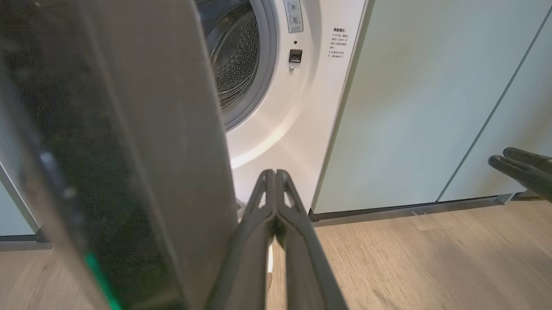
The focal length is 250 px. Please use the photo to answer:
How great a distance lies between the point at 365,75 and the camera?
435 millimetres

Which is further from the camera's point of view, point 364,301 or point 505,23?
point 364,301

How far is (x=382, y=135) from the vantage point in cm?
53.3

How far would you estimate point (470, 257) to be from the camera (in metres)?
0.705

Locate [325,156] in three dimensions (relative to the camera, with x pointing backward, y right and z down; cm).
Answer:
(-54.0, 10.7, 0.4)

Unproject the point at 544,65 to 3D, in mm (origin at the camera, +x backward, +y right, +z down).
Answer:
(-516, 615, -203)

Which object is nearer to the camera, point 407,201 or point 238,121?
point 238,121

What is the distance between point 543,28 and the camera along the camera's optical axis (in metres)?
0.455

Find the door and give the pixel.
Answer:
(122, 142)

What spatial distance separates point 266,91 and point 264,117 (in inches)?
2.02

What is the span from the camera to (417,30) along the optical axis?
1.322 ft

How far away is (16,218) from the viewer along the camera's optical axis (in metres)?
0.483

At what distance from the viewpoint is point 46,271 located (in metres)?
0.546

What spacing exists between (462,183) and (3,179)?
1108 millimetres

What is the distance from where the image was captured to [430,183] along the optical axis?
0.689 meters

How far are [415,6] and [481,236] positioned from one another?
2.548 ft

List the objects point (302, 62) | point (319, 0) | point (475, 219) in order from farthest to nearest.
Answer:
point (475, 219) → point (302, 62) → point (319, 0)

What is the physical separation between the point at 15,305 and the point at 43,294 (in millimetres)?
54
